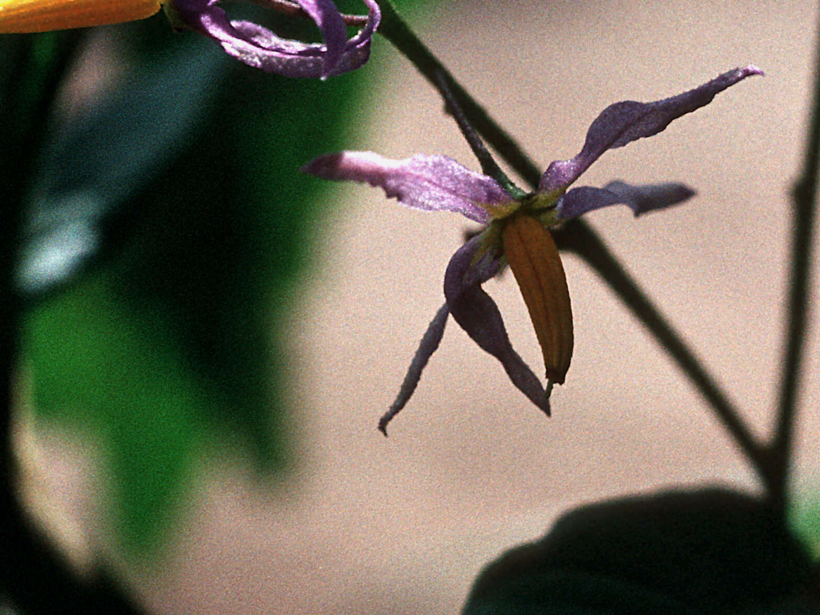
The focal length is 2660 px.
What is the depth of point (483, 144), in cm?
13.4
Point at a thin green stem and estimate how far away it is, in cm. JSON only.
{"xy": [533, 173], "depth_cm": 13.8}
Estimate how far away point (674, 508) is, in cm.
15.6
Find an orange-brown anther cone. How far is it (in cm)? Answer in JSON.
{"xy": [542, 290], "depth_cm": 13.3}
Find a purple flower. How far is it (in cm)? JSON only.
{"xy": [520, 231], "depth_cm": 13.4}
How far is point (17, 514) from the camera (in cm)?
17.9
